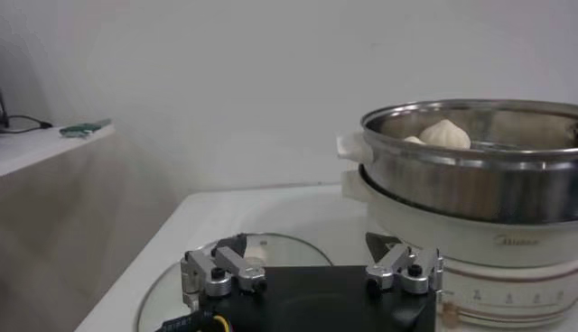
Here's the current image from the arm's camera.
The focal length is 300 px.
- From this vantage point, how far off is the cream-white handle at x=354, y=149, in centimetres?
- Somewhere near 39.0cm.
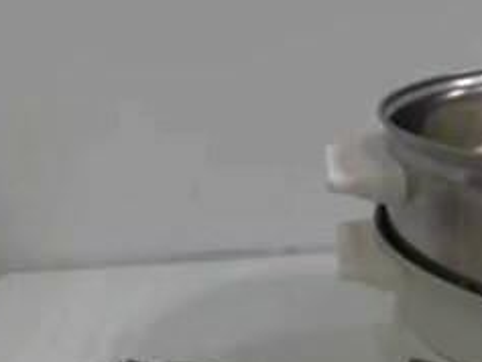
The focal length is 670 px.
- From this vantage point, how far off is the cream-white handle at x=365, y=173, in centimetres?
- Somewhere near 39.2cm.
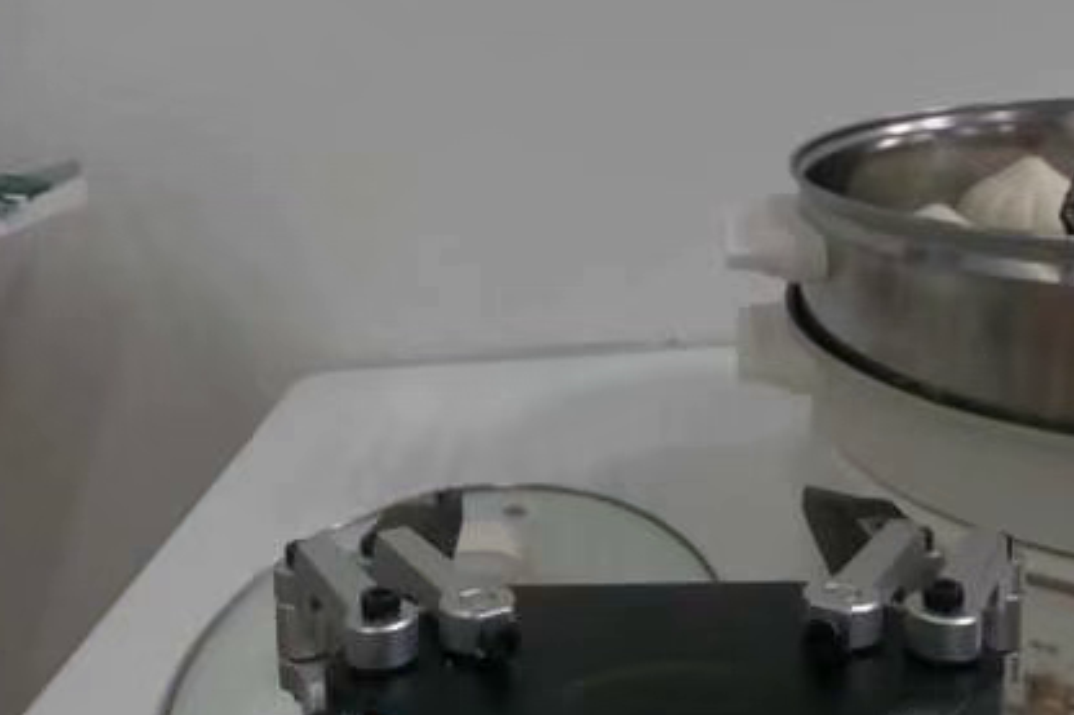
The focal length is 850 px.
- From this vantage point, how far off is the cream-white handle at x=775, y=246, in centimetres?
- Somewhere near 39.1cm.
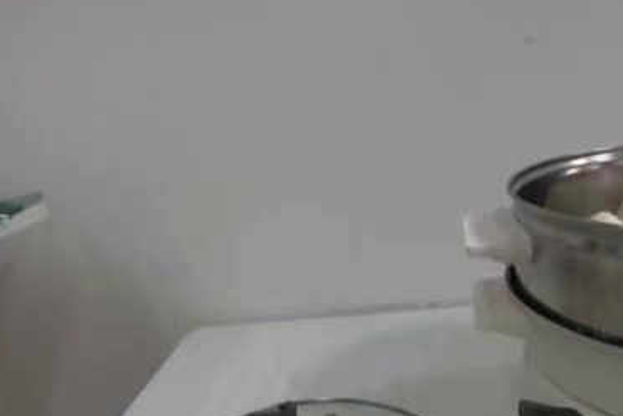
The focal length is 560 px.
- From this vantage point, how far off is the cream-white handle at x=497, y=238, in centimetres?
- Somewhere near 39.0cm.
